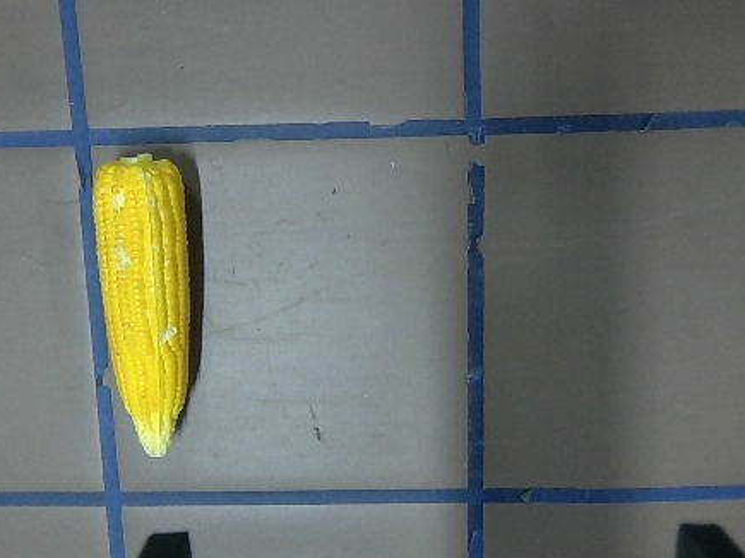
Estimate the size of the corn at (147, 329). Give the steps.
Actual size ~ 18.5 cm
Edges: (135, 156), (156, 455)
Size in pixels = sqrt((156 - 135)**2 + (455 - 156)**2) = 300 px
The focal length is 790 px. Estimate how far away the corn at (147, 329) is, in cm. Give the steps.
Distance = focal length * actual size / size in pixels = 790 * 18.5 / 300 = 48.7 cm
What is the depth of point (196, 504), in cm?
52.9
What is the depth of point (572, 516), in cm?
52.1
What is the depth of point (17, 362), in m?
0.513
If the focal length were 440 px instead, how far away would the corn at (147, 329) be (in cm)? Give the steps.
Distance = focal length * actual size / size in pixels = 440 * 18.5 / 300 = 27.1 cm
